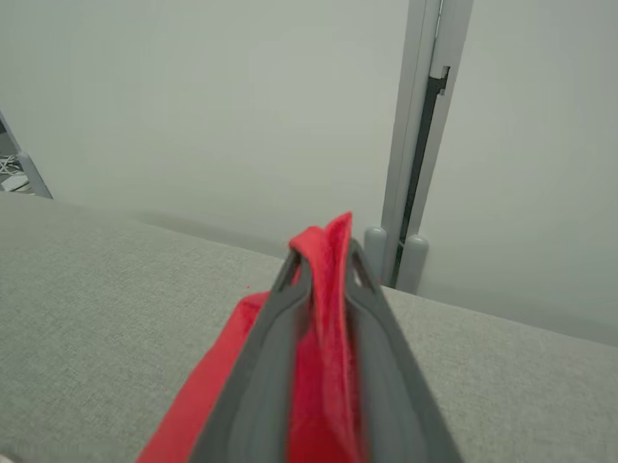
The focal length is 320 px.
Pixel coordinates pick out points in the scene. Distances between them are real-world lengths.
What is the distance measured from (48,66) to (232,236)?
0.474 meters

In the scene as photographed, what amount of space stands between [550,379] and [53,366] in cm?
37.1

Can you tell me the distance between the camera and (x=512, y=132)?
36.7 cm

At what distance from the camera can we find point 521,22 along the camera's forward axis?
309 millimetres

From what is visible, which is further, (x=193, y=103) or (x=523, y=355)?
(x=193, y=103)

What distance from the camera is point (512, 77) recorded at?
338 millimetres

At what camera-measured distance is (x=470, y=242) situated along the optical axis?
0.470 meters

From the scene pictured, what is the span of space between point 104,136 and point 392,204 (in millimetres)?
589

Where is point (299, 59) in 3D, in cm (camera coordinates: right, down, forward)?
(-1.3, -23.3, 42.4)

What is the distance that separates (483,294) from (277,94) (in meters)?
0.460

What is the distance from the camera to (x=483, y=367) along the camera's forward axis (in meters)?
0.237

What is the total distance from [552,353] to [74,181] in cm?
96.7

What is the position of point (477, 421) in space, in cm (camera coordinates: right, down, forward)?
(11.2, 12.6, 19.9)

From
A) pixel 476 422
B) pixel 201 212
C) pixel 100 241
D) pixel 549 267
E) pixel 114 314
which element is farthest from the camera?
pixel 201 212

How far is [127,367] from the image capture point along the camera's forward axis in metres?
0.230

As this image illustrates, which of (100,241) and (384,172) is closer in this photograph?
(100,241)

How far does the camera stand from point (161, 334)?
25.6 cm

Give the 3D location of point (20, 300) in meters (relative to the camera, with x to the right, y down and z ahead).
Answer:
(-0.254, 0.061, 0.284)

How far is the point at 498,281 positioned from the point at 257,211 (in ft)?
1.427

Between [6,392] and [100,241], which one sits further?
[100,241]

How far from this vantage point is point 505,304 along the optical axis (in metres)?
0.502

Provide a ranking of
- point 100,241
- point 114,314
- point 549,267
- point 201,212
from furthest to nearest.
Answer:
point 201,212
point 549,267
point 100,241
point 114,314

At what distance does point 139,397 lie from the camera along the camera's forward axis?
0.696 ft
